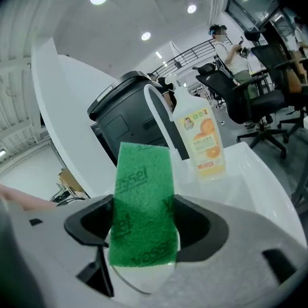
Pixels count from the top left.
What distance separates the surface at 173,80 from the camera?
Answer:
19.3 centimetres.
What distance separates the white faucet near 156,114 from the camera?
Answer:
24.8 centimetres.
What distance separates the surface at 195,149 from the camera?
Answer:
23.2 centimetres.
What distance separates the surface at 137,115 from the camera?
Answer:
51.6 centimetres.
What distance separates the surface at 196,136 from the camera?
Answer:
21.7 centimetres.
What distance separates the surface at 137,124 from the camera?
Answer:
53.3 centimetres.
